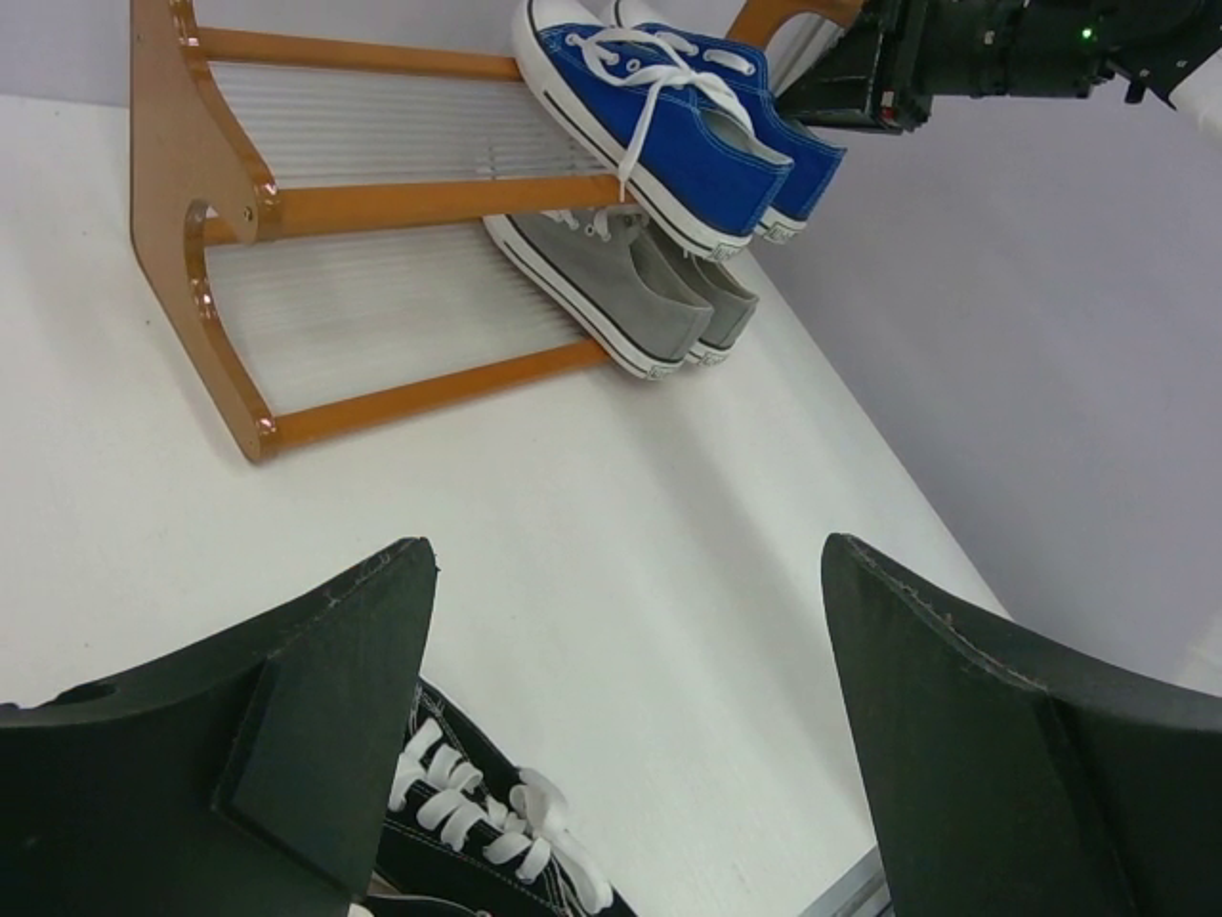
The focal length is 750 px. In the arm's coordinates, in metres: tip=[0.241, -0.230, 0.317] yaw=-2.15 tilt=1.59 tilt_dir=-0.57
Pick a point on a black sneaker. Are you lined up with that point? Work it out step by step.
Black sneaker: at (455, 845)
Spot straight below the gripper: (337, 867)
Error right in the picture: about 0.039 m
Error up in the picture: about 0.001 m
Picture right, in the arm's axes = (cos(yaw), sin(yaw)) = (cos(-2.15), sin(-2.15)) = (-0.547, -0.837)
Picture up, in the arm's axes = (-sin(yaw), cos(yaw)) = (0.837, -0.547)
Move = error right * picture right + error up * picture up = 0.039 * (-0.547, -0.837) + 0.001 * (0.837, -0.547) = (-0.020, -0.033) m
New position = tip + move = (0.241, -0.230) + (-0.020, -0.033) = (0.221, -0.263) m
Length of the move = sqrt((-0.020)^2 + (-0.033)^2) = 0.039 m
Lined up (within 0.02 m)? 0.039 >= 0.02, so no
